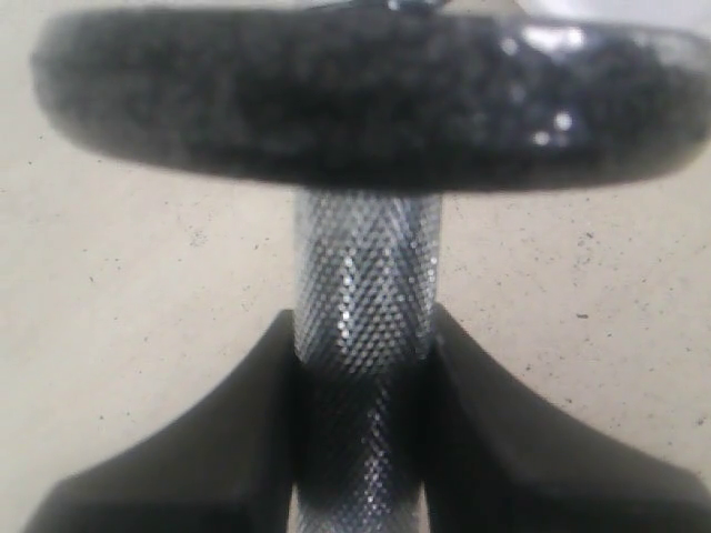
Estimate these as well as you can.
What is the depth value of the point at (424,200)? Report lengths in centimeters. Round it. 9 centimeters.
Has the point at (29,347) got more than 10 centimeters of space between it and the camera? Yes.
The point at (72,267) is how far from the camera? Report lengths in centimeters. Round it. 27 centimeters.
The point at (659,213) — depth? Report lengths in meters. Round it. 0.18 meters.
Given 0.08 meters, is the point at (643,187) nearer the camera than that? No.
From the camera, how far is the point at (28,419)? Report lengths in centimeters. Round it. 25 centimeters.
